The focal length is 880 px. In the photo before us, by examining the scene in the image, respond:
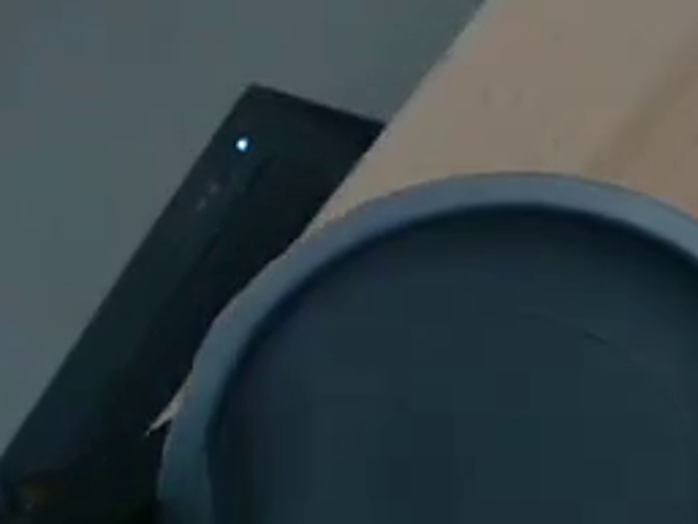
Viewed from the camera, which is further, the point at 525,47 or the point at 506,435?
the point at 525,47

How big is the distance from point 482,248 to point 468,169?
0.210 ft

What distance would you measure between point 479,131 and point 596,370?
7.3 centimetres

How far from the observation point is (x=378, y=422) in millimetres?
86

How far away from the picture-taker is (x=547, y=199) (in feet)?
0.269

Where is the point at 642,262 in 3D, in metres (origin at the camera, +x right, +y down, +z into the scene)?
(0.028, 0.000, 0.083)

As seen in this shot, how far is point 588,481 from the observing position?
0.270 feet

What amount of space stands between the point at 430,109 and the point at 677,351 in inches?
3.15

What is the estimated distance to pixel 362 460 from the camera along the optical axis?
0.283 ft

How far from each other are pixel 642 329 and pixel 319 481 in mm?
35

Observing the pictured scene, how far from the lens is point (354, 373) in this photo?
8.7 centimetres

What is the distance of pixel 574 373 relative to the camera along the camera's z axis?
84mm

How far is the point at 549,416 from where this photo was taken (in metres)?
0.084

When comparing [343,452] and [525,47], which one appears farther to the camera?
[525,47]

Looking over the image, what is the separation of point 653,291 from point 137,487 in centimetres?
5.2

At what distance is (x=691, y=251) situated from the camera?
80 mm

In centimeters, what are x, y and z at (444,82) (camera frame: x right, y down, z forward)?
(1.7, -3.1, 15.2)

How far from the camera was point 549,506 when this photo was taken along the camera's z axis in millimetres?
83

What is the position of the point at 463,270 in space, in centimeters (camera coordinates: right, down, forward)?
(1.1, 0.1, 8.7)
